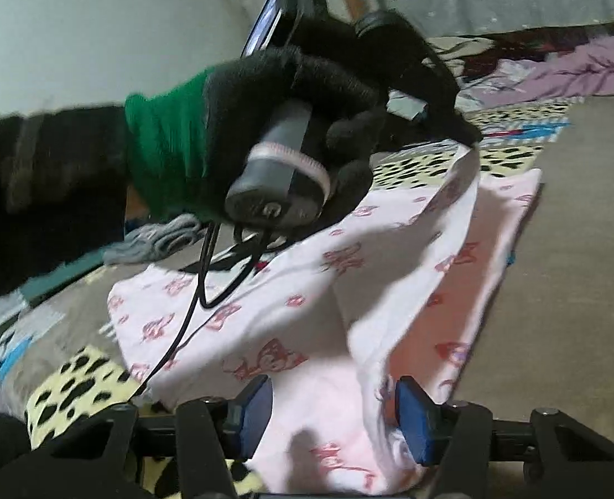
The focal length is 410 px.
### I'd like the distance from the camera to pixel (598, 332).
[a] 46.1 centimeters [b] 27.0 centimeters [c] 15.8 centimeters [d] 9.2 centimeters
c

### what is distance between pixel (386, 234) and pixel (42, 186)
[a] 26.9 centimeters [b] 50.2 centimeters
a

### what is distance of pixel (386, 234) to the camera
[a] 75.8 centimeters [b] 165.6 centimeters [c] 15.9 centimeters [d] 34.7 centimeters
d

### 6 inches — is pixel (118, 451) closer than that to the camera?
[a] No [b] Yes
b

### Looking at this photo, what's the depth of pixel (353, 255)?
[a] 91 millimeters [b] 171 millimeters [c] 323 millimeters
c

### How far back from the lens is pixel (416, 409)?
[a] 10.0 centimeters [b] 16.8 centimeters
a

